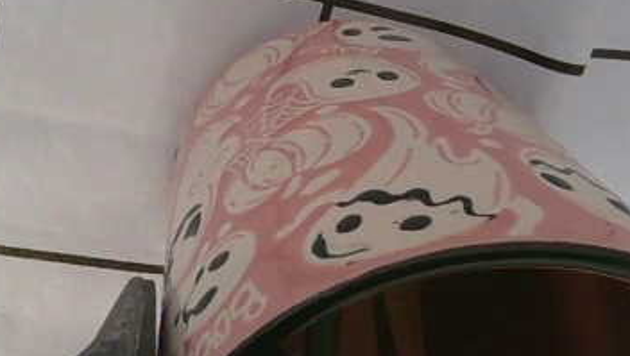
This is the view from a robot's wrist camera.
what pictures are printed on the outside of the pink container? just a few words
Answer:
white ghosts and pumpkins
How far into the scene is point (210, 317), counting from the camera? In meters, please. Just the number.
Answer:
0.098
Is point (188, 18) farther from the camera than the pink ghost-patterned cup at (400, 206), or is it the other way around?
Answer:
point (188, 18)
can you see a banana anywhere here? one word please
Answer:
no
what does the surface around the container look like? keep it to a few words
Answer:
white with dark lines
